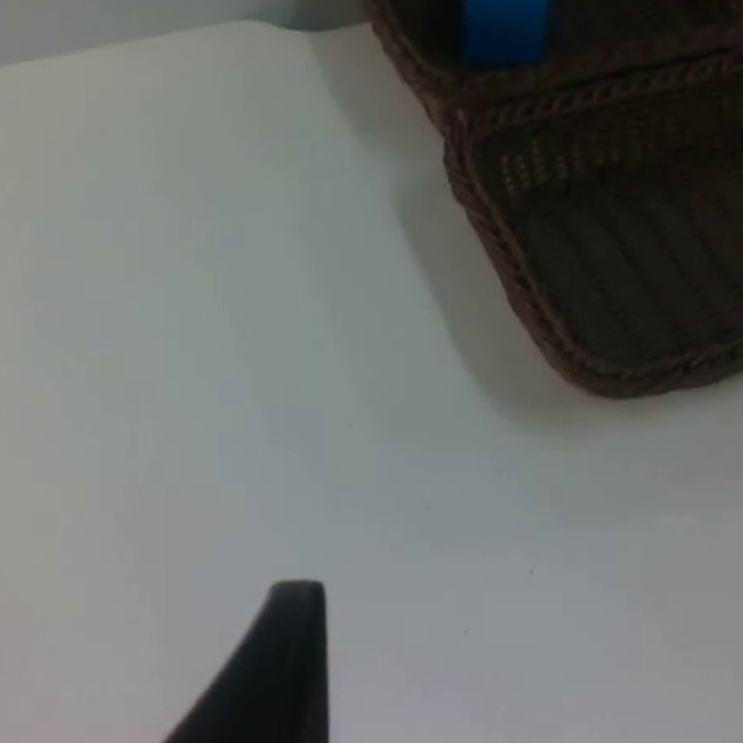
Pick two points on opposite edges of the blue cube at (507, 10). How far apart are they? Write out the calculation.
Actual span: about 4.8 cm
Edge pixels: (465, 10), (546, 10)
Span in pixels = 546 - 465 = 81 px
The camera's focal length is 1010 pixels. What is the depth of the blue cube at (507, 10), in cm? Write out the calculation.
Depth = focal length * actual span / span in pixels = 1010 * 4.8 / 81 = 59.9 cm
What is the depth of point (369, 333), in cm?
55.4
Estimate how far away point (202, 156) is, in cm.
62.8
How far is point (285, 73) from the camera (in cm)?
66.9
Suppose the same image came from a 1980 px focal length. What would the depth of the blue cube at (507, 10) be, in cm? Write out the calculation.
Depth = focal length * actual span / span in pixels = 1980 * 4.8 / 81 = 117.3 cm
